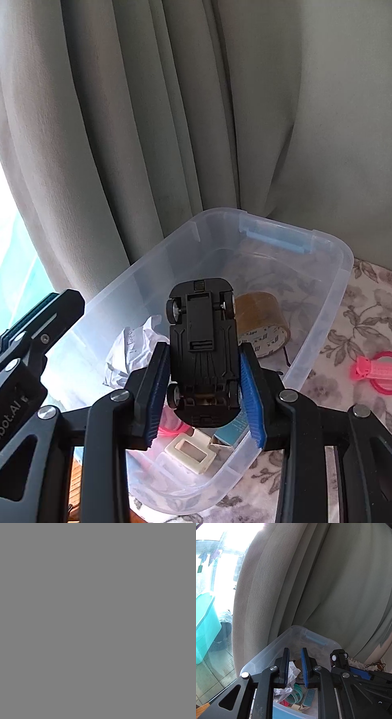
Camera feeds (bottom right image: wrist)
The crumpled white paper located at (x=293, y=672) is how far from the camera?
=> The camera is 17.0 centimeters from the crumpled white paper located at (x=293, y=672).
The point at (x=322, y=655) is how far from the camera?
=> The camera is 35.3 centimeters from the point at (x=322, y=655).
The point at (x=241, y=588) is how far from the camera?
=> The camera is 16.0 centimeters from the point at (x=241, y=588).
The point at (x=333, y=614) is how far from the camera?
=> The camera is 45.6 centimeters from the point at (x=333, y=614).
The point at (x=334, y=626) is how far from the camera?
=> The camera is 47.6 centimeters from the point at (x=334, y=626).
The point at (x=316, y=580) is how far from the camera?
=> The camera is 42.8 centimeters from the point at (x=316, y=580).
